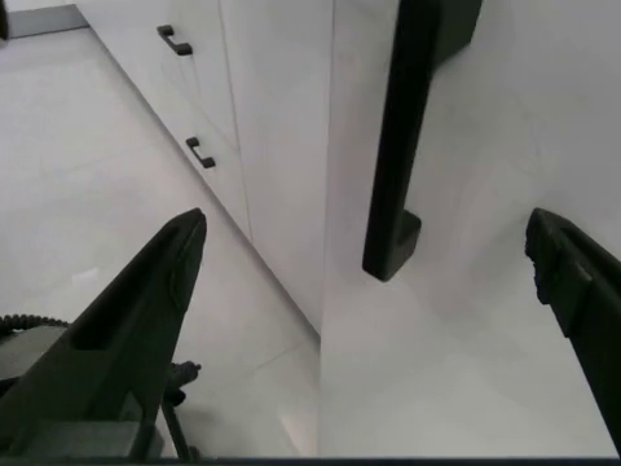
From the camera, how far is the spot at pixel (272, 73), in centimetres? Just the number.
45.1
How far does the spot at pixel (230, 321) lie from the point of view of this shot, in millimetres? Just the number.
816
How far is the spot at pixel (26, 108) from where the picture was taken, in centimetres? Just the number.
136.4
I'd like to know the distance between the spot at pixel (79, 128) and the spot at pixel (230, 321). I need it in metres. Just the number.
0.839
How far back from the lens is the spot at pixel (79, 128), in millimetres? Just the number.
1269
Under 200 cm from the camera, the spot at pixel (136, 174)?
Yes
